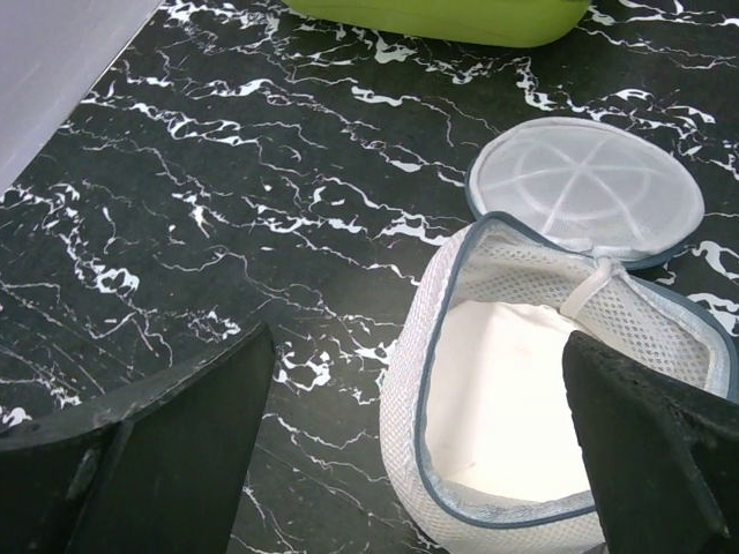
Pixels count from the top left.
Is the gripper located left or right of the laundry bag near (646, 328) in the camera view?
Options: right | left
left

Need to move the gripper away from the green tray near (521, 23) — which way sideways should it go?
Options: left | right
left

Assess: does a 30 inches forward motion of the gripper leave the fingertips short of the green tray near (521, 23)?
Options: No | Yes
No

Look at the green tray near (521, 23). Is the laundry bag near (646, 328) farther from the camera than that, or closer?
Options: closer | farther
closer

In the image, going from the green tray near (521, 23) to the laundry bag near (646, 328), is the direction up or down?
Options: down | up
down

